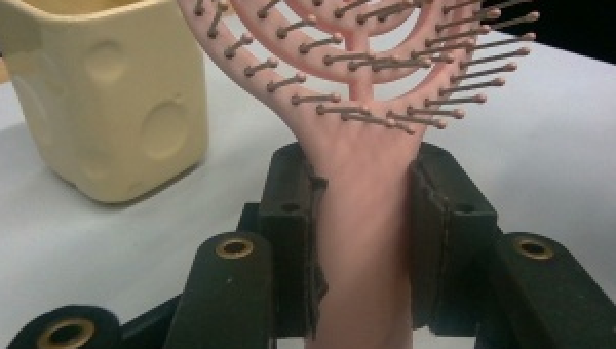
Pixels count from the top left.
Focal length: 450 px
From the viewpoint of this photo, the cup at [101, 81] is 20.2 cm away.
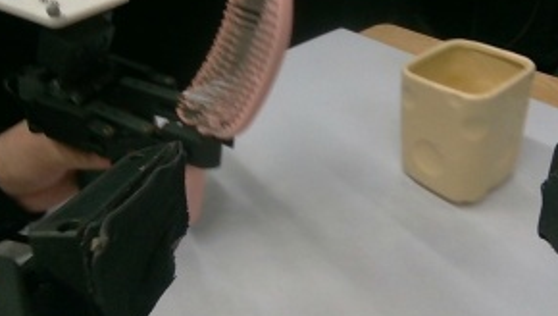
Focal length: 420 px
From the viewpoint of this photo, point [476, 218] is 32.8 cm away.
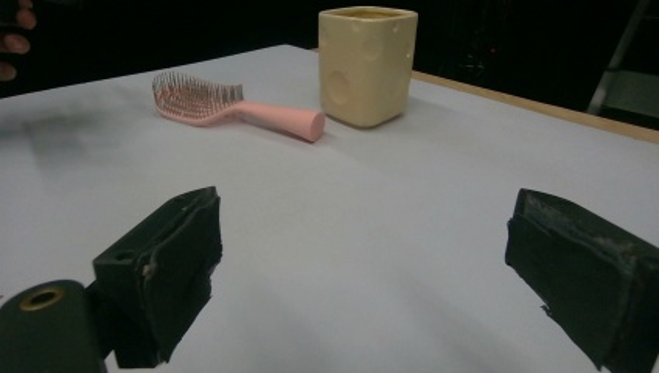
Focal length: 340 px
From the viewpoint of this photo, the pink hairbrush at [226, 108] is 37.3 cm away.
